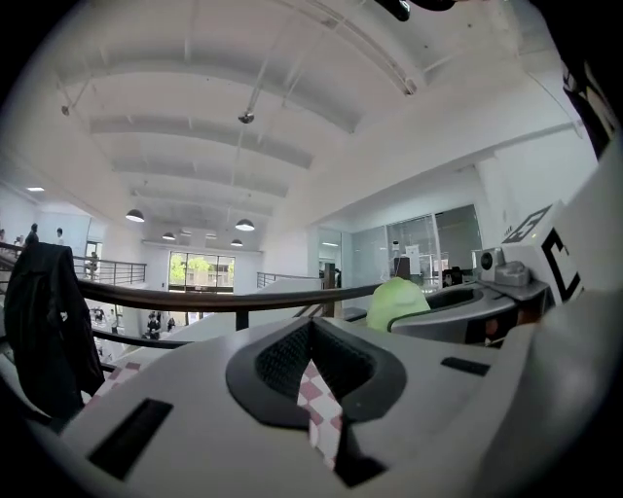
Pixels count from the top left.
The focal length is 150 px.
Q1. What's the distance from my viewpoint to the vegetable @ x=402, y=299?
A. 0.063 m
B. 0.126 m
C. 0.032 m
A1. B

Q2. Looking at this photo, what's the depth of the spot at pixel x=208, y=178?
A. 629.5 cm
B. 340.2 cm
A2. B

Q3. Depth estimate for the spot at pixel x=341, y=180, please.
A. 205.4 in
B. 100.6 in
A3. B

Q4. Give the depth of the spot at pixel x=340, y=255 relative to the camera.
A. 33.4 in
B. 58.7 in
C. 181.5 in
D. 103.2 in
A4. C

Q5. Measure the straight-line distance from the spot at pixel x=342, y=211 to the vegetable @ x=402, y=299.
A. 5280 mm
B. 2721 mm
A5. B

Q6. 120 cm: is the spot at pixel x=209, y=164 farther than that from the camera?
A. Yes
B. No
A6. A

